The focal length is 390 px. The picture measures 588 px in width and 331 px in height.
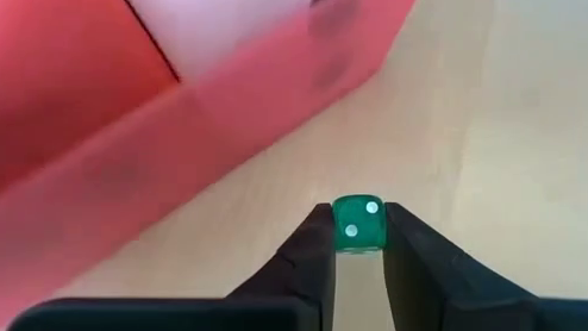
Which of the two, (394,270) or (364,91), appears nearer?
(394,270)

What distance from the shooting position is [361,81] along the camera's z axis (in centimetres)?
17.4

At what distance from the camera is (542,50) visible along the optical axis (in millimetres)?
180

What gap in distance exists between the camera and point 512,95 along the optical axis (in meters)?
0.171

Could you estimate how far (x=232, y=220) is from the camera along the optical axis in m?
0.155

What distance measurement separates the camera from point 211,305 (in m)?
0.037

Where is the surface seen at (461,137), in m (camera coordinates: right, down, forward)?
(0.073, -0.012, 0.165)

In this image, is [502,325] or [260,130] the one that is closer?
[502,325]

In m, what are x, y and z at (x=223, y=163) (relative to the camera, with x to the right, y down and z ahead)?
(-0.027, -0.001, 0.148)

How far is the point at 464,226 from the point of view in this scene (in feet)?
0.490

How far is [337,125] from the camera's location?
6.68 inches

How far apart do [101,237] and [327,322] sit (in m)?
0.089

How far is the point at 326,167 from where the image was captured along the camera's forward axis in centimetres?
16.2

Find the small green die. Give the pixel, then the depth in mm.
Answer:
(357,225), 95 mm

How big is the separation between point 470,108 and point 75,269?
0.172 metres

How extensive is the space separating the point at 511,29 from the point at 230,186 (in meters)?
0.158

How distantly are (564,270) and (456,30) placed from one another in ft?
0.392

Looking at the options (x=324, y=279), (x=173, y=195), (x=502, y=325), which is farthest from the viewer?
(x=173, y=195)
